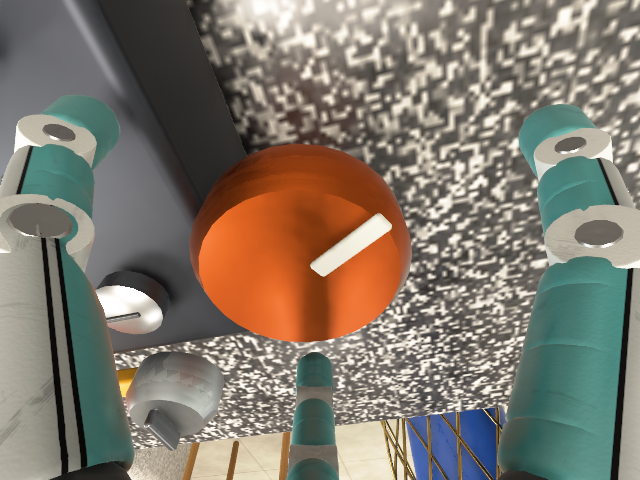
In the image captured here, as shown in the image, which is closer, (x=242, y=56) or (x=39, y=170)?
(x=39, y=170)

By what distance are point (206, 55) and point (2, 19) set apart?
0.101 m

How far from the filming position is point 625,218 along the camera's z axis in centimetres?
6.6

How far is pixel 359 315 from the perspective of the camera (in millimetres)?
153

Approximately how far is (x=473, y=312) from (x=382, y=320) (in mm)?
86

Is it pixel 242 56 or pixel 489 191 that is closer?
pixel 242 56

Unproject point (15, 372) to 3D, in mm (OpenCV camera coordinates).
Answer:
(-42, 18, 48)

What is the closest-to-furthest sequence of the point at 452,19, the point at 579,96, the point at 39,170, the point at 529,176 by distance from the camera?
the point at 39,170 → the point at 452,19 → the point at 579,96 → the point at 529,176

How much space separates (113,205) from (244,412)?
37.6 centimetres

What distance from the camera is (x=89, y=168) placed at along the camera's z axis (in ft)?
0.289

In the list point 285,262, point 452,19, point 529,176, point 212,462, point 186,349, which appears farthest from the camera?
point 212,462

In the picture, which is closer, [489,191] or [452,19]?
[452,19]

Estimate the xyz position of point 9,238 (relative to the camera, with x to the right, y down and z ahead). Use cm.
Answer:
(-5.4, 0.0, 6.1)

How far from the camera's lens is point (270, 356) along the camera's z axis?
1.235 ft

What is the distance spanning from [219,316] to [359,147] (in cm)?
14.1

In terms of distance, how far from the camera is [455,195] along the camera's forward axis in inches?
10.26

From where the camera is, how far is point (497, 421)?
82.4cm

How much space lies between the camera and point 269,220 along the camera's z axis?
0.124m

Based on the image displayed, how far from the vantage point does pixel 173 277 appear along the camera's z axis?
0.175 metres

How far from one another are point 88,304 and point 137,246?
113 millimetres

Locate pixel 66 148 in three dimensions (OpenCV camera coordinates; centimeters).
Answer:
(-6.1, -2.2, 8.5)

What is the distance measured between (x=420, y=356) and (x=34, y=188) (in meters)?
0.372

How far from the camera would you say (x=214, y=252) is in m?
0.133
